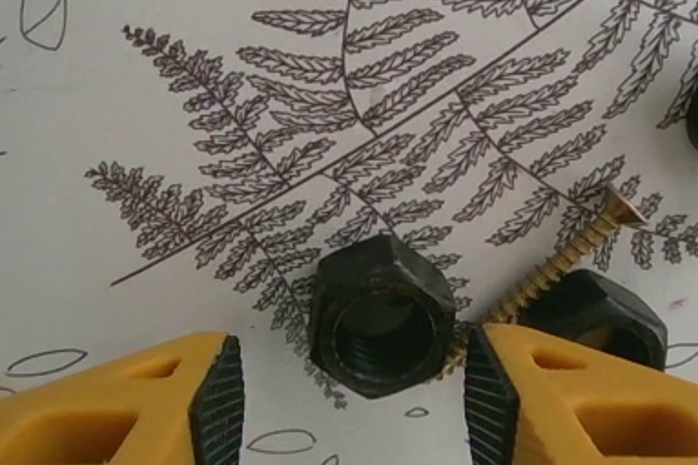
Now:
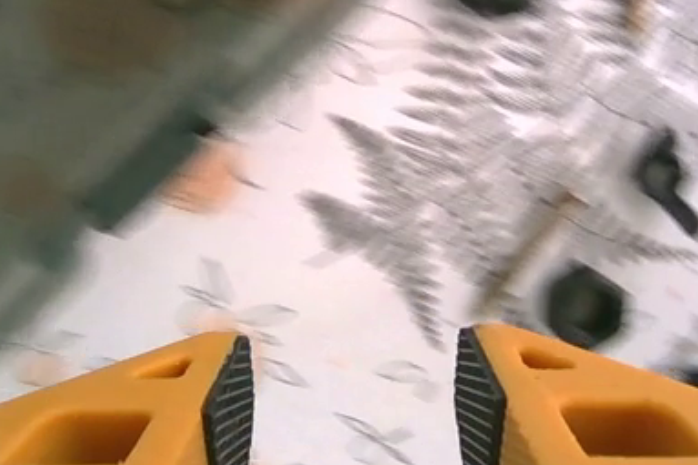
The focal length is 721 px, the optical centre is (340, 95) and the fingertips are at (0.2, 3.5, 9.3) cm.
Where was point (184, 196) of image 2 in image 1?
out of view
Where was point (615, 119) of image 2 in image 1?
[651, 19]
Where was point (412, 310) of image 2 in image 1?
[301, 351]
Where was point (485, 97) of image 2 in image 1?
out of view
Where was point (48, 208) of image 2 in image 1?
out of view
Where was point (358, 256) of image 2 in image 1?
[197, 266]
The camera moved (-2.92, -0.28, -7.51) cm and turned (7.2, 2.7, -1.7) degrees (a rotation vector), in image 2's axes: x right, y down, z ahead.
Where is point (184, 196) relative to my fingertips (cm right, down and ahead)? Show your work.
In image 1: out of view, so can't triangulate
Depth ≈ 16.2 cm
Right of the camera = (x − centre x) × depth ÷ focal length = (184 − 340) × 16.2 ÷ 721 = -3.5 cm
Down from the camera = (y − centre y) × depth ÷ focal length = (196 − 95) × 16.2 ÷ 721 = 2.3 cm
Offset = (right, down, depth) − fingertips = (-3.5, 2.3, 16.2) − (0.2, 3.5, 9.3) = (-3.7, -1.2, 6.9) cm
Would closing now pinch that exact spot? no
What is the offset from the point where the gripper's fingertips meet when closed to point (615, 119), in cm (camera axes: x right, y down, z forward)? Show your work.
In image 1: (651, 19)
Lens distortion: small
Corrected for the turn = (651, 19) rotated by (-7.2, -2.7, 1.7) degrees = (611, 119)
Disparity in x = 611 − 615 = -4 px, too small to triangulate
Depth ≈ 17.2 cm
Right of the camera = (x − centre x) × depth ÷ focal length = (615 − 340) × 17.2 ÷ 721 = 6.6 cm
Down from the camera = (y − centre y) × depth ÷ focal length = (119 − 95) × 17.2 ÷ 721 = 0.6 cm
Offset = (right, down, depth) − fingertips = (6.6, 0.6, 17.2) − (0.2, 3.5, 9.3) = (6.4, -2.9, 7.9) cm
Would closing now pinch that exact spot? no
